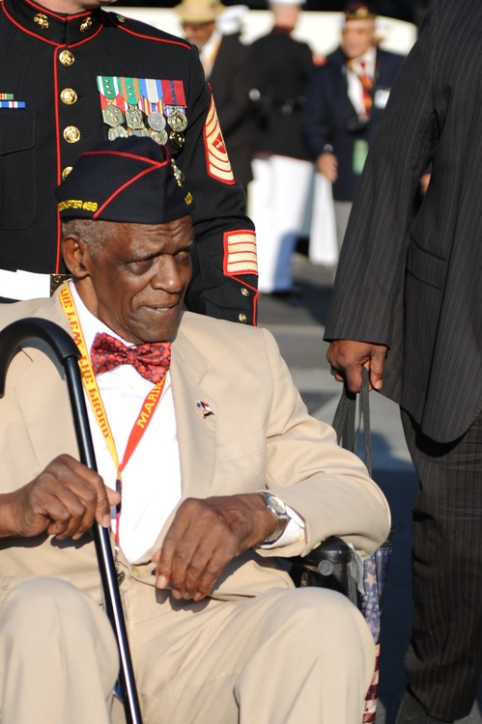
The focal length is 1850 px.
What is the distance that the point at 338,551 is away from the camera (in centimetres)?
339

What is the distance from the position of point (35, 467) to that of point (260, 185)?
35.6ft

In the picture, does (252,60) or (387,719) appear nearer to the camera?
(387,719)

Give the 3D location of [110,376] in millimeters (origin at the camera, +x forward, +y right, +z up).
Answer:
(3548, -248, -29)

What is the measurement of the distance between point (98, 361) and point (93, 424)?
0.40 ft

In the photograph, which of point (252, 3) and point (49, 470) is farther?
point (252, 3)

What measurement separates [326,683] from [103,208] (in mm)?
962

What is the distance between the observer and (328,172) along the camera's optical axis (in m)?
12.4

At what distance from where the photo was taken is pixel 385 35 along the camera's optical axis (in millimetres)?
18378

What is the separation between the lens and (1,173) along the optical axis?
4047 millimetres

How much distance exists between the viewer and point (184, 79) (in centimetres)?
425

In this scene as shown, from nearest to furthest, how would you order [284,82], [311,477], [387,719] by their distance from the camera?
[311,477] < [387,719] < [284,82]

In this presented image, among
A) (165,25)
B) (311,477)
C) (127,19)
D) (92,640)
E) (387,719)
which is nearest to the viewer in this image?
(92,640)

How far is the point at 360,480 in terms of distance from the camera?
3.65m

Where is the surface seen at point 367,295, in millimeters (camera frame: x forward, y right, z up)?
(4279, 291, 152)

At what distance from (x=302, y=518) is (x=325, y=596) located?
0.70 ft

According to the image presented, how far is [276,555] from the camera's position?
3419 mm

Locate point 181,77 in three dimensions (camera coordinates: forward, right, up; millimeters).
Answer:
(4239, -134, 640)

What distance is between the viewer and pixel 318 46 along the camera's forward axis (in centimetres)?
1979

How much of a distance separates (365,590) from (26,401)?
33.9 inches

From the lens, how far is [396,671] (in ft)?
18.7

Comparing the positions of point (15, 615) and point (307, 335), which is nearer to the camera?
point (15, 615)

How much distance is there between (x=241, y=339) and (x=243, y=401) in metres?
0.16
